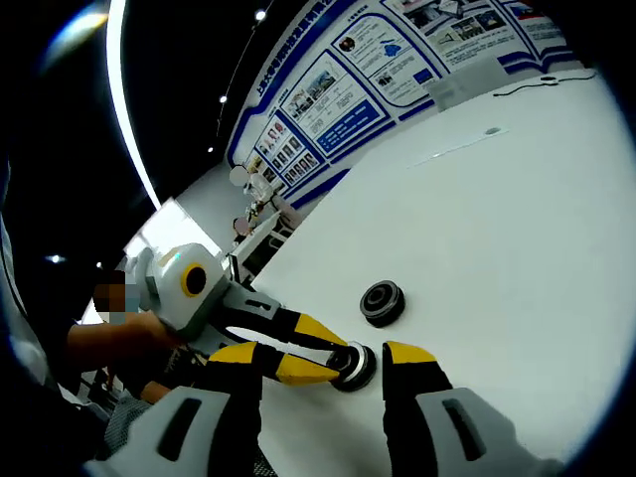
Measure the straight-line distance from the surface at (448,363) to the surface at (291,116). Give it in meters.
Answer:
3.014
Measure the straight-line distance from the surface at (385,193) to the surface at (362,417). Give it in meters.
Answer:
0.422
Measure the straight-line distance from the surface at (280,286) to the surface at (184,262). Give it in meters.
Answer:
0.326
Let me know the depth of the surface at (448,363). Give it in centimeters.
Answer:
10.8
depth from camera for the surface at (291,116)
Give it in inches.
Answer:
96.4
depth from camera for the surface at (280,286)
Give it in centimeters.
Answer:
45.0
